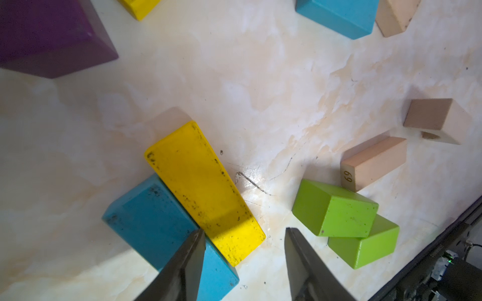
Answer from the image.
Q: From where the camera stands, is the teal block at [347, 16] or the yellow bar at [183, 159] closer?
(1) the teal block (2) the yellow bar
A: (2)
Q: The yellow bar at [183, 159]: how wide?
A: 29 mm
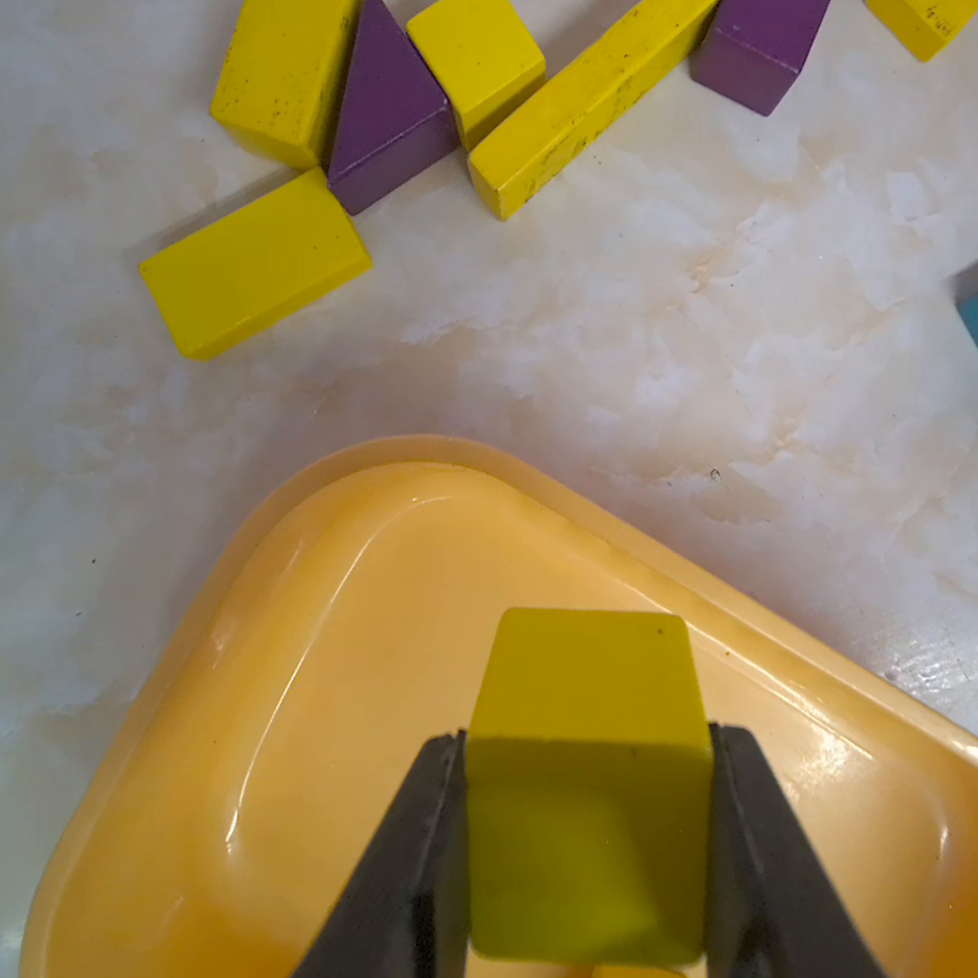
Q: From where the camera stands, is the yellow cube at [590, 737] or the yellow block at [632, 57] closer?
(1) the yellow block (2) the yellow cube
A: (2)
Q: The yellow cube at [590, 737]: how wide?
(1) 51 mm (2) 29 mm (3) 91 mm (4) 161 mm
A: (2)
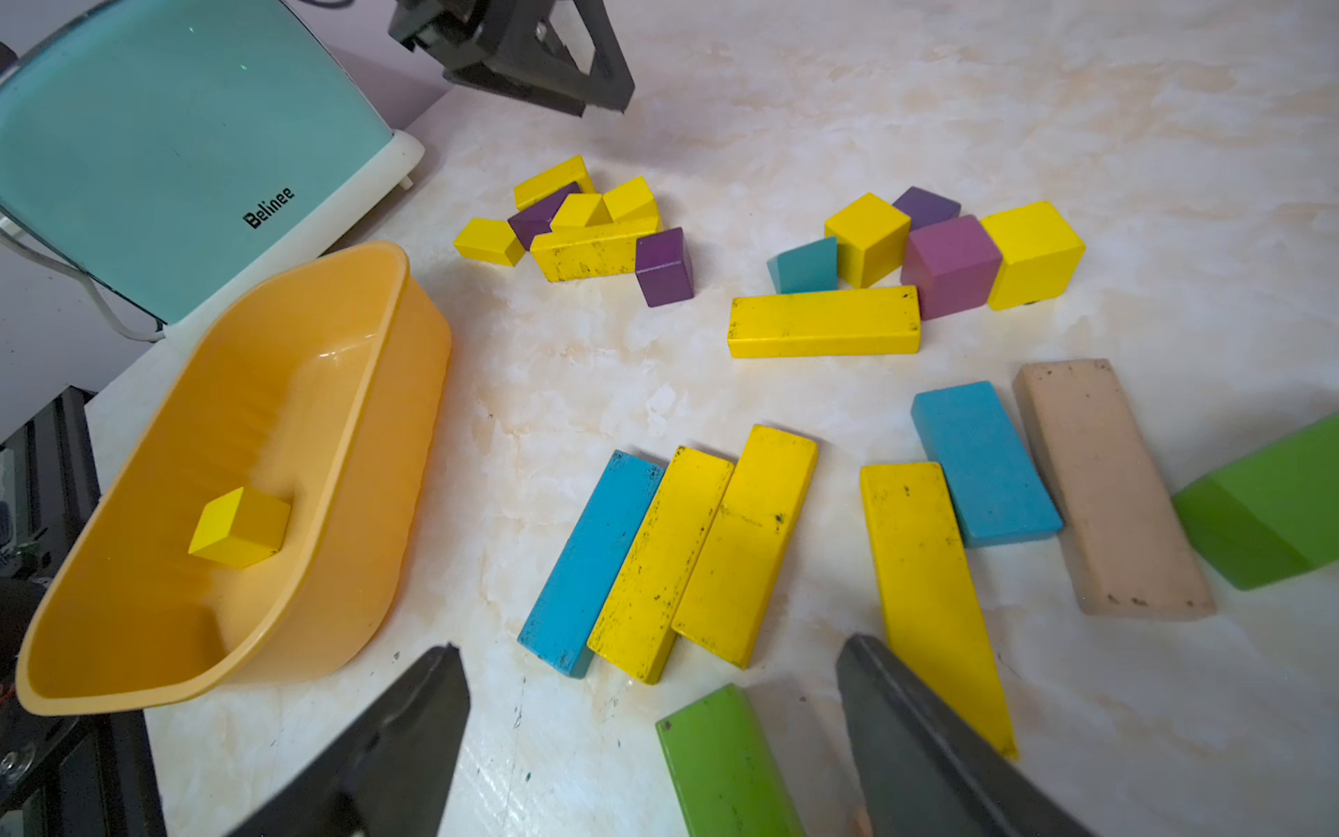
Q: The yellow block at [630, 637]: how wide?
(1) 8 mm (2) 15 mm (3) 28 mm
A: (3)
